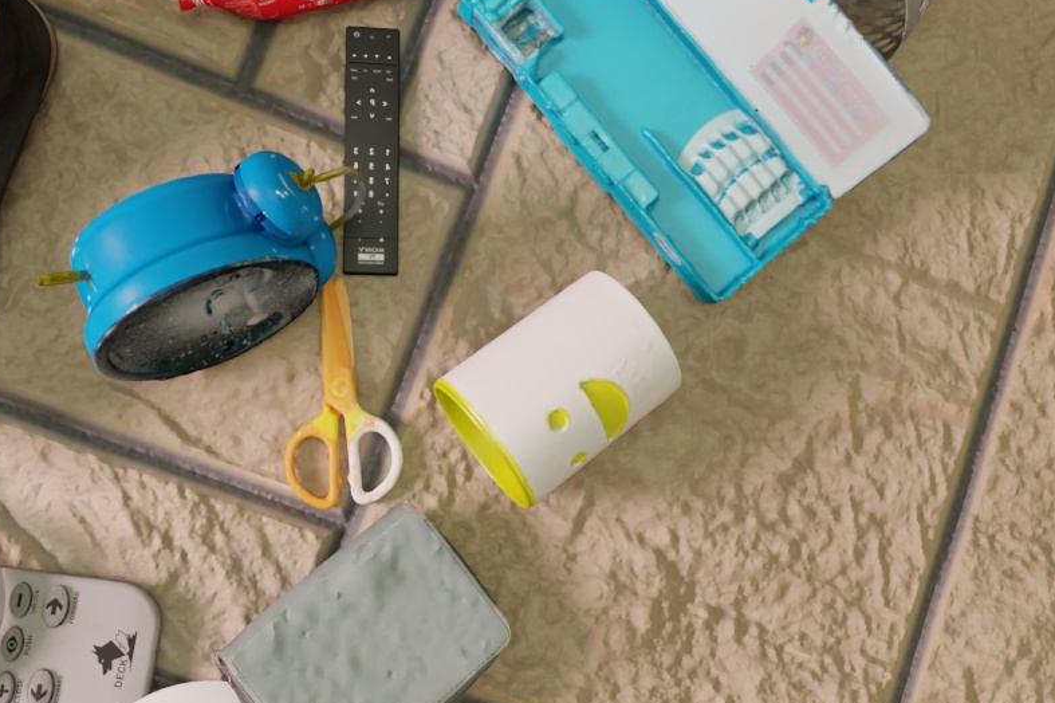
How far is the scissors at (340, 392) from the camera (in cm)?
66.5
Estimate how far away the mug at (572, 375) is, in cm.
65.0
